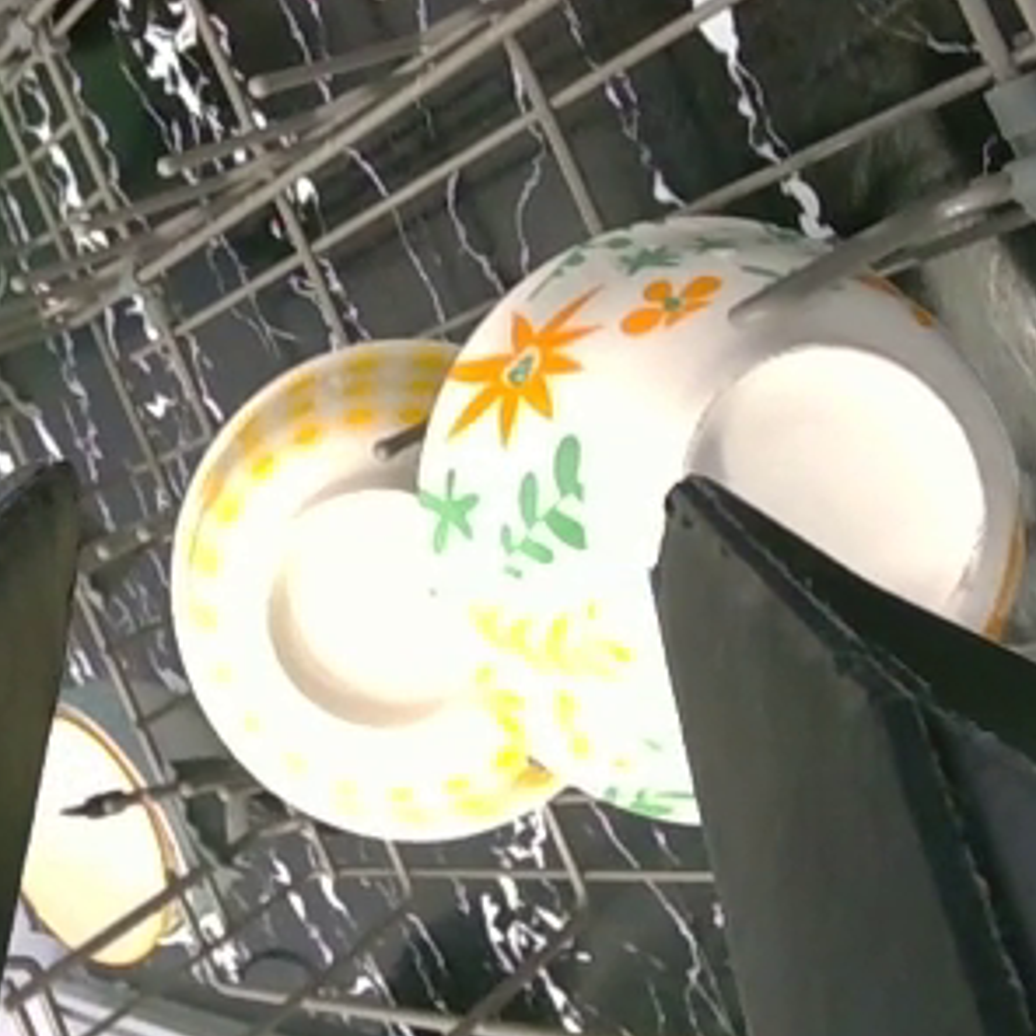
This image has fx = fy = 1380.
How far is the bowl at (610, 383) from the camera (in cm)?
24.6
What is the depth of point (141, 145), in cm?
53.6
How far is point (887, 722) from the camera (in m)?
0.08
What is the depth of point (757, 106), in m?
0.34
